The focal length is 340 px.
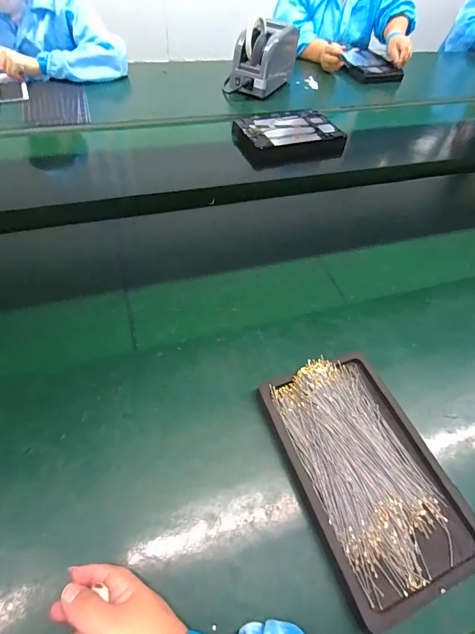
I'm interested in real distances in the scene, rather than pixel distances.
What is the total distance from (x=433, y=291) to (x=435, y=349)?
11.8 centimetres

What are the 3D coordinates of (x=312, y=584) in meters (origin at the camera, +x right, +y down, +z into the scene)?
(0.071, 0.253, 0.327)

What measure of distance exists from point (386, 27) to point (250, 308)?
3.860 ft

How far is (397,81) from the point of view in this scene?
3.604 feet

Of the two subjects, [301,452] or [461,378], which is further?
[461,378]

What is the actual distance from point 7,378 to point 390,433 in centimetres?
47.3

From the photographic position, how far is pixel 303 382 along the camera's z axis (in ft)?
1.38

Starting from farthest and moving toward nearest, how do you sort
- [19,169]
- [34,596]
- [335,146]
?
[19,169]
[335,146]
[34,596]

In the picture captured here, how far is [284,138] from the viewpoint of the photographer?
0.81 m

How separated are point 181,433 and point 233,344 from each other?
0.447 ft

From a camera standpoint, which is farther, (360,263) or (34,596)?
(360,263)

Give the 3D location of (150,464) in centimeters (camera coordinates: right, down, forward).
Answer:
(-9.6, 16.5, 38.3)

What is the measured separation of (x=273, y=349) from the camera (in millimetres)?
475

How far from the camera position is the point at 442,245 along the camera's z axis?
653 millimetres

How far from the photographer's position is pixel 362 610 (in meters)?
0.31

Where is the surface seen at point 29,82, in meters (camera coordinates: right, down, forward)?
(-0.523, -0.590, 0.866)

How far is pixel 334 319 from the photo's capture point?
52.2 cm

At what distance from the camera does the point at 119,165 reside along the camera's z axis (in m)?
0.70

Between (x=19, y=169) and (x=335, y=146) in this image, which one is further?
(x=19, y=169)

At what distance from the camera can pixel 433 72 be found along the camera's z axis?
142.8 centimetres

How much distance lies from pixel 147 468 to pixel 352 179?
25.96 inches

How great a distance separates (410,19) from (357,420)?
1368mm

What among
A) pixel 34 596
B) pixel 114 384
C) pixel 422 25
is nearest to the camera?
pixel 34 596
